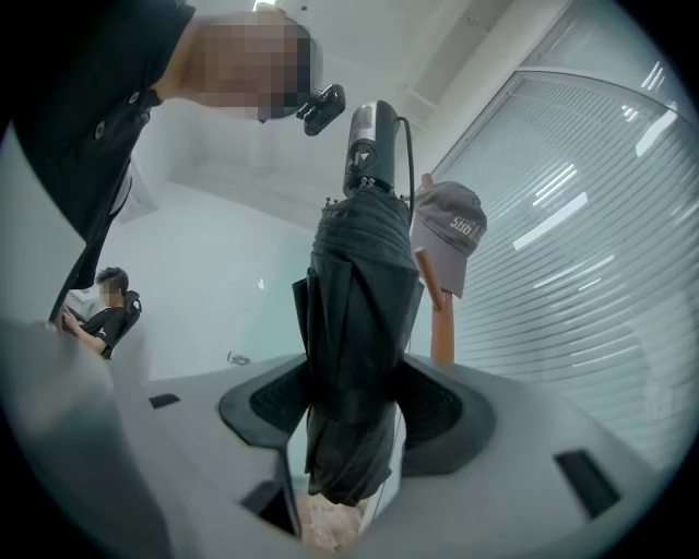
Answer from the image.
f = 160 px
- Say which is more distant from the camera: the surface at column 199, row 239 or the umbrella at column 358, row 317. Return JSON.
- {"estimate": "surface at column 199, row 239"}
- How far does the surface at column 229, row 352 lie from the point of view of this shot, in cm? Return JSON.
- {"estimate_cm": 101.2}
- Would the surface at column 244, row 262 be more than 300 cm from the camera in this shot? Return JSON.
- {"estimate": false}
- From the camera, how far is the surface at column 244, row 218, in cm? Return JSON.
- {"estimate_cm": 153.4}
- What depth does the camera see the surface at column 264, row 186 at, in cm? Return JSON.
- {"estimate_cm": 184.9}
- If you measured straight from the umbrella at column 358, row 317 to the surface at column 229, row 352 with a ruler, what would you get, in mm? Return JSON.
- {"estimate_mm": 1418}
